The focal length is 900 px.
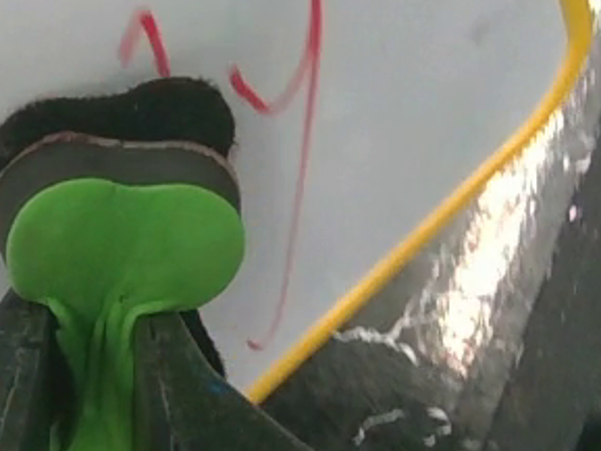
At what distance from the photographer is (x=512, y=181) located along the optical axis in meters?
0.23

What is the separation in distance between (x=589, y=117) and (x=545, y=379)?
6.3 centimetres

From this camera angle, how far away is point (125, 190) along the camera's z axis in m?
0.12

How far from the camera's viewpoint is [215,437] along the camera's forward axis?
0.09m

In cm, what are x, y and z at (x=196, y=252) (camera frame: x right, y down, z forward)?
(-1.5, 0.4, 12.6)

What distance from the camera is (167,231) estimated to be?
0.12 metres

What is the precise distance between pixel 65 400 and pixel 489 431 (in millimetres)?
134

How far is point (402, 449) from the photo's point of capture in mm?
229

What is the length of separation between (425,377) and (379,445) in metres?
0.02

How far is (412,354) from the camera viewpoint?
0.23 m

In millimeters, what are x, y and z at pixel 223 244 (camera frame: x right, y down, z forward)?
(-11, 3, 127)

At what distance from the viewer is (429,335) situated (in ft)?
0.75

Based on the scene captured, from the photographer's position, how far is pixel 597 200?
0.23 m

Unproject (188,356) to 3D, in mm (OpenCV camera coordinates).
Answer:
(-14, 16, 111)

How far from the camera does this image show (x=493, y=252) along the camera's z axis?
228 mm
